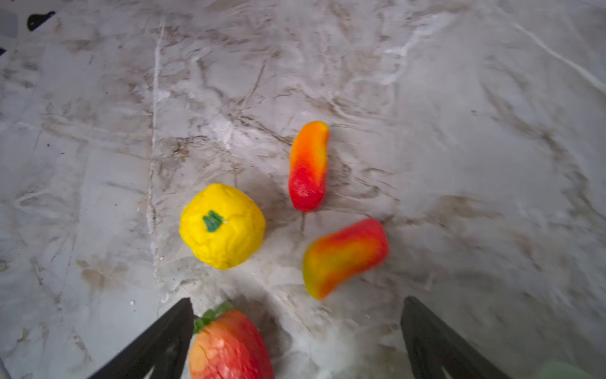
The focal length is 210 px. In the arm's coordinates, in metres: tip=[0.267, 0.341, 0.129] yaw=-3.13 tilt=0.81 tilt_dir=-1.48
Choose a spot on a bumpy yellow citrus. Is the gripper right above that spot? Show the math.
Bumpy yellow citrus: at (222, 228)
Spot straight below the gripper: (305, 290)
Offset right in the image ≈ -0.059 m
Offset up in the image ≈ 0.043 m
Image right, in the arm's axes = (cos(yaw), sin(yaw)) = (cos(-3.13), sin(-3.13)) = (-1.000, -0.012)
Image up, in the arm's axes = (-sin(yaw), cos(yaw)) = (0.012, -1.000)
Move = offset right * image right + offset up * image up = -0.059 * (-1.000, -0.012) + 0.043 * (0.012, -1.000) = (0.060, -0.042) m
Target = tip + move = (0.267, 0.341) + (0.060, -0.042) = (0.327, 0.299) m
Length of the move = sqrt(0.060^2 + (-0.042)^2) = 0.073 m
Lined up (within 0.02 m)? 0.073 >= 0.02, so no
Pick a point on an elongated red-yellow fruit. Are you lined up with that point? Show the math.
Elongated red-yellow fruit: at (341, 254)
Spot straight below the gripper: (305, 290)
Offset right in the image ≈ 0.030 m
Offset up in the image ≈ 0.025 m
Image right, in the arm's axes = (cos(yaw), sin(yaw)) = (cos(-3.13), sin(-3.13)) = (-1.000, -0.012)
Image up, in the arm's axes = (-sin(yaw), cos(yaw)) = (0.012, -1.000)
Move = offset right * image right + offset up * image up = 0.030 * (-1.000, -0.012) + 0.025 * (0.012, -1.000) = (-0.030, -0.025) m
Target = tip + move = (0.267, 0.341) + (-0.030, -0.025) = (0.237, 0.316) m
Length of the move = sqrt((-0.030)^2 + (-0.025)^2) = 0.039 m
Lined up (within 0.02 m)? 0.039 >= 0.02, so no
